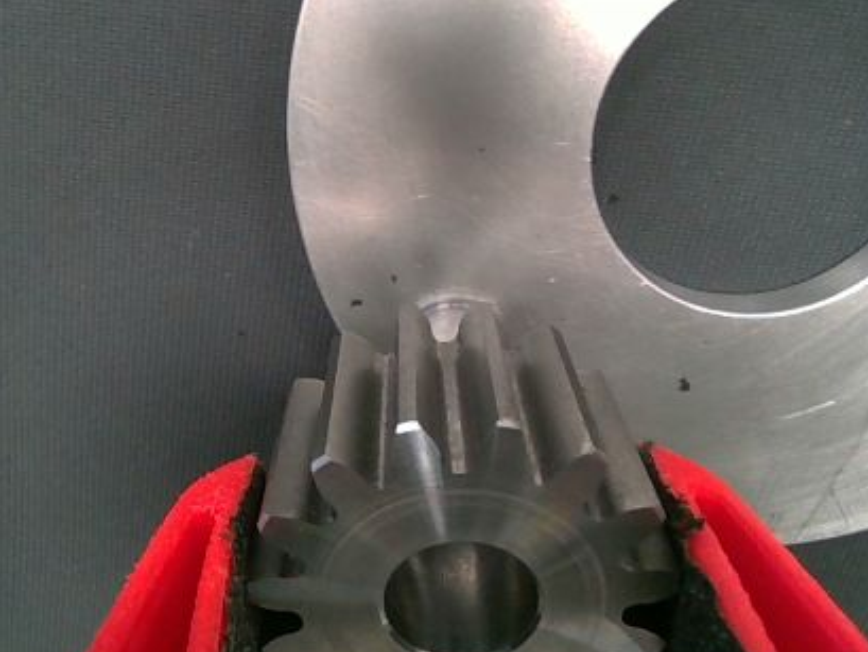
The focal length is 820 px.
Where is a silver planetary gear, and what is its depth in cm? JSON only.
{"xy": [463, 517], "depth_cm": 7.8}
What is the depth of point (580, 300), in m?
0.12
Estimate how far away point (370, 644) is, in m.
0.09
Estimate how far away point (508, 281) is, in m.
0.12
